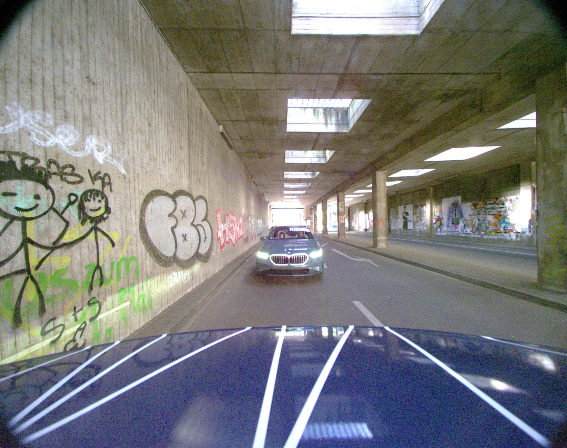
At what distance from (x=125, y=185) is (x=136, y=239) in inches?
30.4

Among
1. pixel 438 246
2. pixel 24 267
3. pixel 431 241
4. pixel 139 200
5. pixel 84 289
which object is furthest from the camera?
pixel 431 241

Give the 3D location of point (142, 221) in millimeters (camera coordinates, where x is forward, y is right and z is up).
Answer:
(3050, -2171, 73)

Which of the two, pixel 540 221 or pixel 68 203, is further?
pixel 540 221

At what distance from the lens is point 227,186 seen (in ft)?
25.5

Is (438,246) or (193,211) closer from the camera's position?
(193,211)

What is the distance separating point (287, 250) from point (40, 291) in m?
4.53

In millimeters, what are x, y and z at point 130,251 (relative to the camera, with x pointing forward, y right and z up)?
(2789, -2155, -352)

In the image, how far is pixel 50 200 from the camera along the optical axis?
1.85 metres

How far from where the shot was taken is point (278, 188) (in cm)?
1847

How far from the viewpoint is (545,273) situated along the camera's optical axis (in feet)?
12.3

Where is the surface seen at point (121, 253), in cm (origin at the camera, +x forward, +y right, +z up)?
(263, -216, -36)

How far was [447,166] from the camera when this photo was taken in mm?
11942

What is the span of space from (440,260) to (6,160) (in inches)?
431

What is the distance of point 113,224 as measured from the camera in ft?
8.27

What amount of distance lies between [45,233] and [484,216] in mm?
19148

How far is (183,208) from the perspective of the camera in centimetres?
429

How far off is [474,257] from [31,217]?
41.4 feet

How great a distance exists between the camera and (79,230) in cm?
211

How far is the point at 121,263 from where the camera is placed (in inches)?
103

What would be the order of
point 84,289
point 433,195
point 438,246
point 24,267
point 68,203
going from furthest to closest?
point 433,195 → point 438,246 → point 84,289 → point 68,203 → point 24,267

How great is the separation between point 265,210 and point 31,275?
2315 cm

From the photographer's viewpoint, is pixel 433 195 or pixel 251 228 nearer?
pixel 251 228
